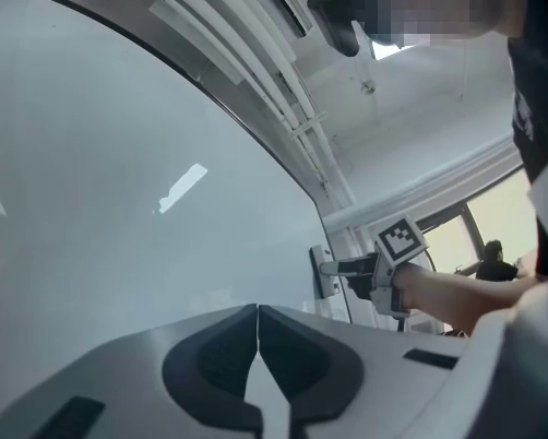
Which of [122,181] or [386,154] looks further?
[386,154]

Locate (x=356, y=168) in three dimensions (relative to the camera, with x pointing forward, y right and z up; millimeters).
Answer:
(2240, 1203, 737)

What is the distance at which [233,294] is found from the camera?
0.442ft

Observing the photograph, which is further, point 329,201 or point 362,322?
point 329,201

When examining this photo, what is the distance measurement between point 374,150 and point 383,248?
2629mm

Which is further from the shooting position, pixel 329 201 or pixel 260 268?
pixel 329 201

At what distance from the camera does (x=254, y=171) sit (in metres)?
0.282

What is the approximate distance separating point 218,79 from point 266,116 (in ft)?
2.475

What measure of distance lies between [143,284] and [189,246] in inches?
1.79

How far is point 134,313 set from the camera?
65 millimetres

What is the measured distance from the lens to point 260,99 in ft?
5.128

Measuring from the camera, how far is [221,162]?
0.658 ft

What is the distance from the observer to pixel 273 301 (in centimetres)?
18.0

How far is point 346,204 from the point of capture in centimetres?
198.8

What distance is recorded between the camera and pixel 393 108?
6.593 ft

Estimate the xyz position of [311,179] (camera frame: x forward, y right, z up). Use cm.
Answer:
(256.8, 60.2, 63.3)

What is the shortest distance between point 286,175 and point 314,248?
0.757ft

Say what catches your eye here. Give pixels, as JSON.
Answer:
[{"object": "board", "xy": [72, 217]}]
